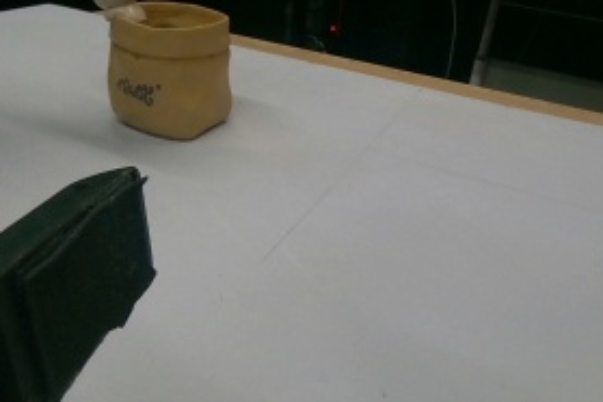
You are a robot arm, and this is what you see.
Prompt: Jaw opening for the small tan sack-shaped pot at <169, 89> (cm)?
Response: 7.9 centimetres wide.

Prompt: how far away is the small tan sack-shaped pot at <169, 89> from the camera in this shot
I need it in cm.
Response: It's 30.1 centimetres away.

